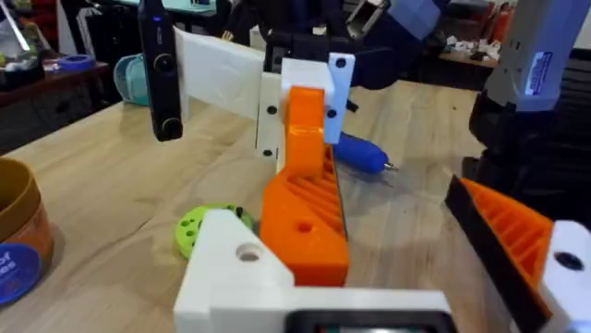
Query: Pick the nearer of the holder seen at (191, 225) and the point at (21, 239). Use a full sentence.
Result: Of the holder seen at (191, 225) and the point at (21, 239), the shallower in depth is the point at (21, 239).
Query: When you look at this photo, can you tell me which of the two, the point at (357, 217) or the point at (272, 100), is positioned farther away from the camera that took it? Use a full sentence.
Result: In this photo, of the point at (357, 217) and the point at (272, 100), the more distant one is the point at (357, 217).
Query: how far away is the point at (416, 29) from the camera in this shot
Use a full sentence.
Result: By my estimate, the point at (416, 29) is 34.9 centimeters from the camera.
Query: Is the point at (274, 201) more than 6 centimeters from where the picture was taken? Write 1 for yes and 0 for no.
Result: 1
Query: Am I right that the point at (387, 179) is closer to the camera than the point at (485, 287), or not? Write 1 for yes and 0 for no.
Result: 0
